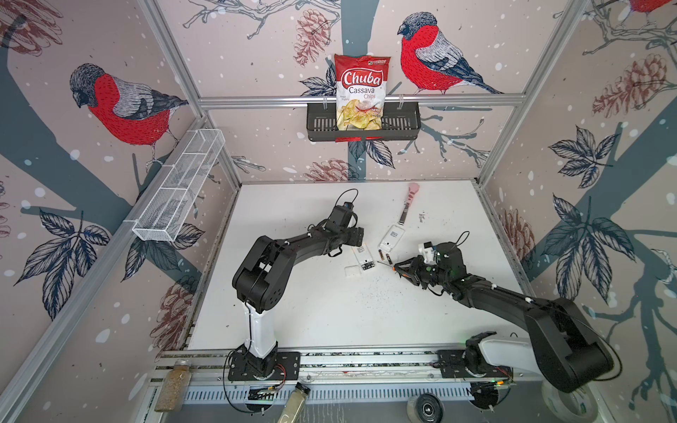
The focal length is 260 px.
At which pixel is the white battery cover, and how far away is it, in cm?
(353, 270), 93.8 cm
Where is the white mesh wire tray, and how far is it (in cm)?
(159, 222), 70.2 cm
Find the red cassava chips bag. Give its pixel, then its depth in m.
(361, 82), 0.843 m
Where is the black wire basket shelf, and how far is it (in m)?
(402, 121), 0.965 m
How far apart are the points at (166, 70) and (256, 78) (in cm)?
27.7
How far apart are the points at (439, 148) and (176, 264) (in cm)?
112.2
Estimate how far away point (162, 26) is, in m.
0.755
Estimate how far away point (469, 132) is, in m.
1.085
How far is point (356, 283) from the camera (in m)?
0.911
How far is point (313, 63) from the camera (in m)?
0.880
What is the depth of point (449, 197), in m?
1.197
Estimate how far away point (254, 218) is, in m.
1.106
